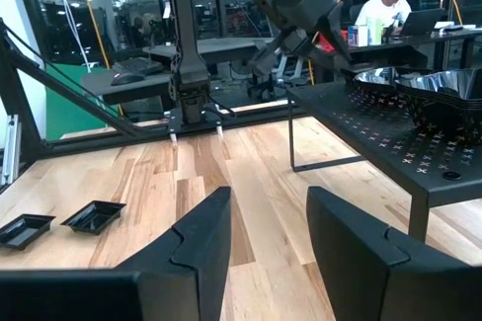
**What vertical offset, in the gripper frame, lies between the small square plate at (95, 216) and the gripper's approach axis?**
In tool coordinates, the vertical delta from the gripper's pointing axis to the small square plate at (95, 216) is 19.5 centimeters down.

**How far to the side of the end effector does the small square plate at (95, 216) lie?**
Seen from the wrist camera, the small square plate at (95, 216) is offset from the fingertips by 22.4 centimeters to the left.

